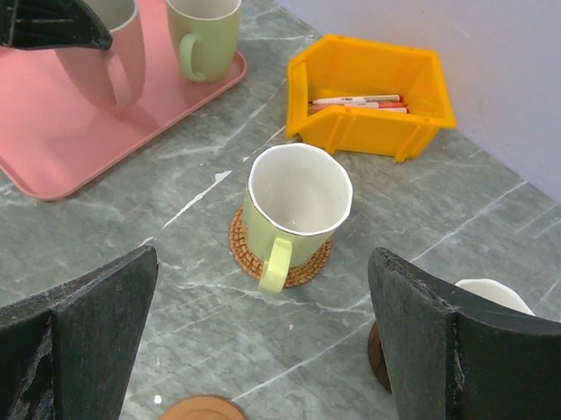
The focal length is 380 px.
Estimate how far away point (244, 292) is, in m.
0.370
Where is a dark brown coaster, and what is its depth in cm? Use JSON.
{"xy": [374, 362], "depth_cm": 35.4}
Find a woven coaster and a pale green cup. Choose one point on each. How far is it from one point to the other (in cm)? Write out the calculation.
Woven coaster: at (250, 262), depth: about 37.9 cm
Pale green cup: at (211, 34), depth: about 40.3 cm
Difference across the image: about 24.3 cm
Depth difference = 40.3 - 37.9 = 2.4 cm
Straight-line distance = sqrt(difference across the image^2 + depth difference^2) = sqrt(24.3^2 + 2.4^2) = 24.4 cm
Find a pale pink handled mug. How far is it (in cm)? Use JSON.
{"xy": [106, 73], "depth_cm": 34.0}
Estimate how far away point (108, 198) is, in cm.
39.3
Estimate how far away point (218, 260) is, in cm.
38.1
